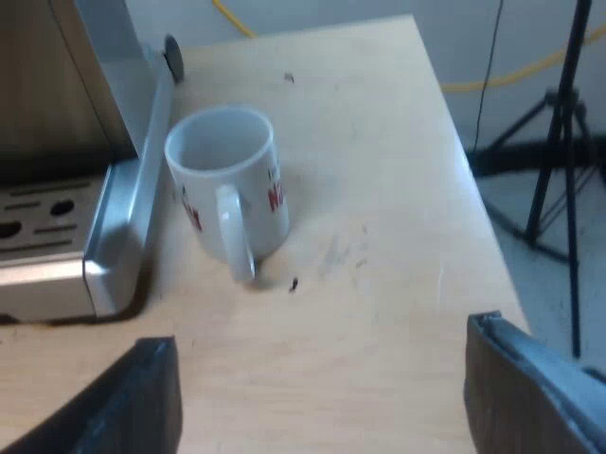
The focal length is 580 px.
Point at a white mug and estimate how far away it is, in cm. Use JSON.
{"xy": [230, 185], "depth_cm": 40.9}
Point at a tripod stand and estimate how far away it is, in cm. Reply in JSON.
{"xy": [543, 182], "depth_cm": 129.8}
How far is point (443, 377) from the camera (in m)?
0.383
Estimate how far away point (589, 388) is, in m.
0.085
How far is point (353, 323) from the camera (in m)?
0.420
